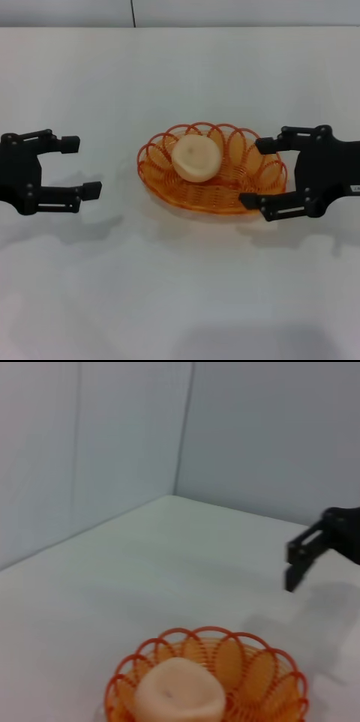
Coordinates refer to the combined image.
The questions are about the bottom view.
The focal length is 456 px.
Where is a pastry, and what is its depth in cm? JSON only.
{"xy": [178, 692], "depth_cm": 31.5}
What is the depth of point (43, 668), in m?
0.415
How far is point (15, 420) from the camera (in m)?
0.533
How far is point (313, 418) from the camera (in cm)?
84.4
